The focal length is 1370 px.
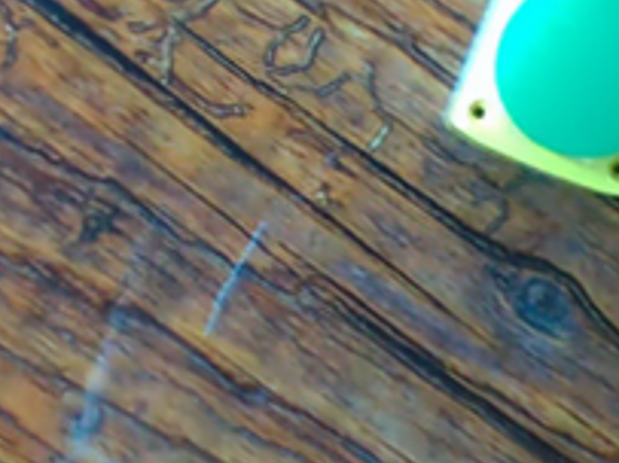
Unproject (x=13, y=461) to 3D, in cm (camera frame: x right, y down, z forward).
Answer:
(-11.7, 9.0, 55.1)

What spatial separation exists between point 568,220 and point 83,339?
196 mm

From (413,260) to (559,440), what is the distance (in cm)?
9.1

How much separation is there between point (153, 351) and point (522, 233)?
15.2cm

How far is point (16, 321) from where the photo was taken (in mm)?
547

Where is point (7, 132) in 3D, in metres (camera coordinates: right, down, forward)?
(-0.118, -0.039, 0.541)

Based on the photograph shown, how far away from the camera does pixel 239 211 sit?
0.54 metres

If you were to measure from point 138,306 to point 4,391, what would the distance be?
0.206 ft

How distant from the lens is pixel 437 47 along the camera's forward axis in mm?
534

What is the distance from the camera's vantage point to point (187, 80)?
1.762 feet

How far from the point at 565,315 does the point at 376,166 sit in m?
0.09

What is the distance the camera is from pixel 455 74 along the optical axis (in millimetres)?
535

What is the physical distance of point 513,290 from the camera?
54.0cm

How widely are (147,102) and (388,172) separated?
0.323 feet

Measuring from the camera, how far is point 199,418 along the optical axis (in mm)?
548

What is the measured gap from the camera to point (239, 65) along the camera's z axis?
53.6 cm

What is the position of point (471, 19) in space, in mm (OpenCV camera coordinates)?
(63, -83, 532)

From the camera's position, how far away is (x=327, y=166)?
1.766 feet
